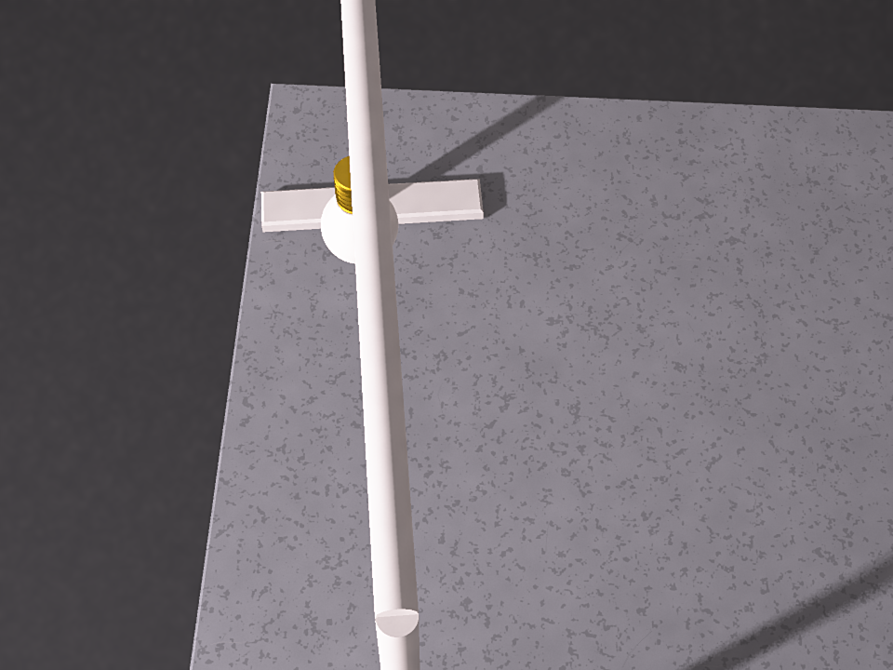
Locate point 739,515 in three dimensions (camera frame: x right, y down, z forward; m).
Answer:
(0.190, 0.118, 0.876)

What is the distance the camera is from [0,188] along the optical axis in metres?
2.125

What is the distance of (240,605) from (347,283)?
0.795 feet

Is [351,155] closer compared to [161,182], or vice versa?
[351,155]

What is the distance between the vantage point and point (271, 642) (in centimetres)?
83.2

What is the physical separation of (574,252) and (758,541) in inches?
9.60

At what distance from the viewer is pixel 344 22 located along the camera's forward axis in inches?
20.44

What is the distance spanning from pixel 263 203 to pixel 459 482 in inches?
10.01

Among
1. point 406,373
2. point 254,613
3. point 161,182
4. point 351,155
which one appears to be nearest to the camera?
point 351,155

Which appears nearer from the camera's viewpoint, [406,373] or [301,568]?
[301,568]

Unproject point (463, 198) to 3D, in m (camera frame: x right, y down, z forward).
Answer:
(0.013, -0.099, 0.978)

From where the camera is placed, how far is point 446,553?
33.90 inches

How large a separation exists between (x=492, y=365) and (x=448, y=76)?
139.2cm

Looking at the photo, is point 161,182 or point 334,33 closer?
point 161,182

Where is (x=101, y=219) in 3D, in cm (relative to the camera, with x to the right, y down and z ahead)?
(-53.7, -18.1, 209.9)

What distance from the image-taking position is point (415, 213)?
972 mm

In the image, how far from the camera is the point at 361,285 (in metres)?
0.462

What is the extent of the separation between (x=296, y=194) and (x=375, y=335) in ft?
1.788

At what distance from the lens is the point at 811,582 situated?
85.4 cm

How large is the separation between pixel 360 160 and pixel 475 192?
0.500 m

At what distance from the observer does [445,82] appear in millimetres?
2237

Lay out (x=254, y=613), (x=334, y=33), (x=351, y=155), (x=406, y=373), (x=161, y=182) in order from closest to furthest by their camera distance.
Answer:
(x=351, y=155)
(x=254, y=613)
(x=406, y=373)
(x=161, y=182)
(x=334, y=33)

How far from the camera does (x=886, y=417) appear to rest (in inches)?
35.86
